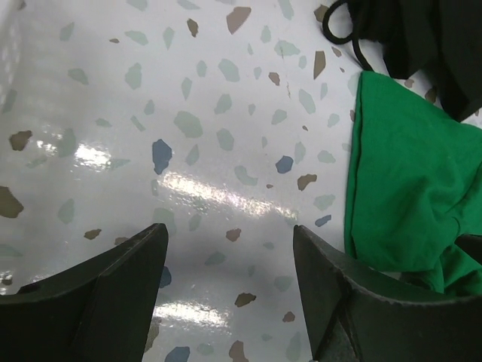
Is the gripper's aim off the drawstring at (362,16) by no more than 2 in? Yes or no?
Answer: no
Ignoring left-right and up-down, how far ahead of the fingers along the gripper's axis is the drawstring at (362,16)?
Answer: 17.8 cm
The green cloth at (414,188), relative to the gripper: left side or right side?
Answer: right
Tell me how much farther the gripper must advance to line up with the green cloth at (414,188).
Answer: 8.3 cm
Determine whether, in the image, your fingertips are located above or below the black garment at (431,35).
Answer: below
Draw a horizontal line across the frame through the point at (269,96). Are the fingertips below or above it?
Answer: below
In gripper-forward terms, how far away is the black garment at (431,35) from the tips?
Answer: 16.9 cm
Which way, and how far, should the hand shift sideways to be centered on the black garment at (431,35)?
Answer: 16.3 cm to the right
